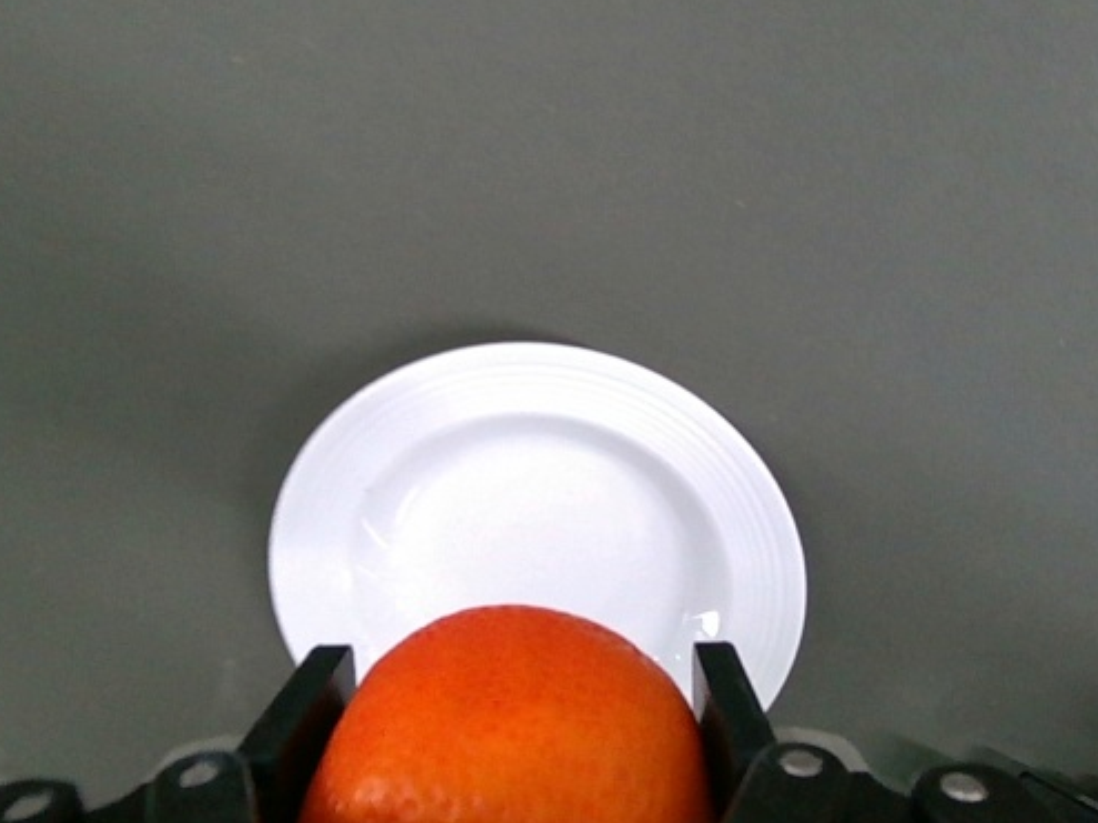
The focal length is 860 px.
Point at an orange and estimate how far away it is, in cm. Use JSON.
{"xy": [512, 770], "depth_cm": 10.9}
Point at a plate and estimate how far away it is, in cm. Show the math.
Position in the image: (532, 472)
Edge pixels: (279, 496), (796, 533)
Span in the image = sqrt((796 - 279)^2 + (533 - 496)^2) = 518 px
Real span: about 20.5 cm
Distance = focal length * real span / span in the image = 860 * 20.5 / 518 = 34.0 cm
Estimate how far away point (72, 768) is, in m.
0.44
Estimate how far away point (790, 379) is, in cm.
35.0
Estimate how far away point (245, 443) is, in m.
0.38
